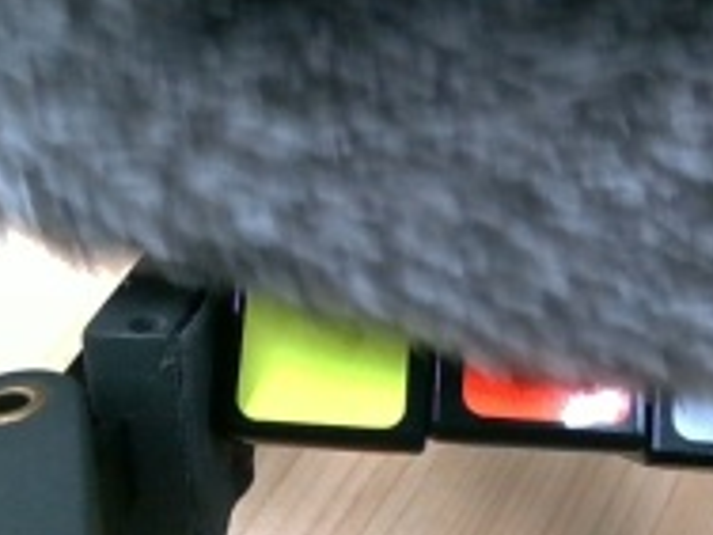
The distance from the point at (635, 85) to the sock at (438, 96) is 17 mm.
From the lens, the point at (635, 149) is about 67 mm away.
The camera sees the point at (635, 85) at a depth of 67 mm.
